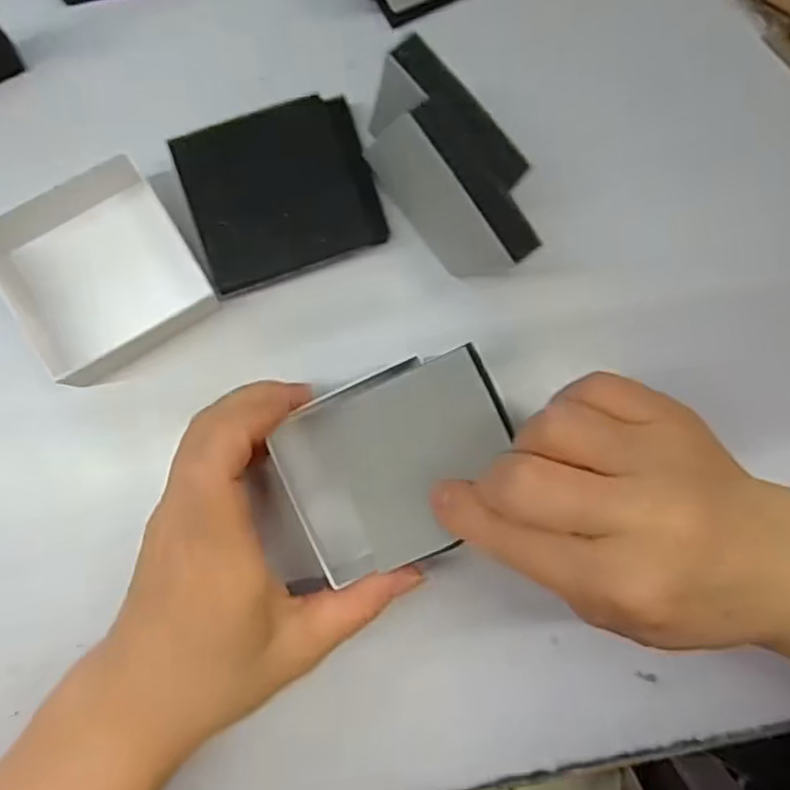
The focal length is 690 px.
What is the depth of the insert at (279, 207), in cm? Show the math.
Endpoints: (192, 220), (368, 163)
True size ≈ 7.7 cm
Apparent size = sqrt((368 - 192)^2 + (220 - 163)^2) = 185 px
Distance = focal length * true size / apparent size = 690 * 7.7 / 185 = 28.7 cm
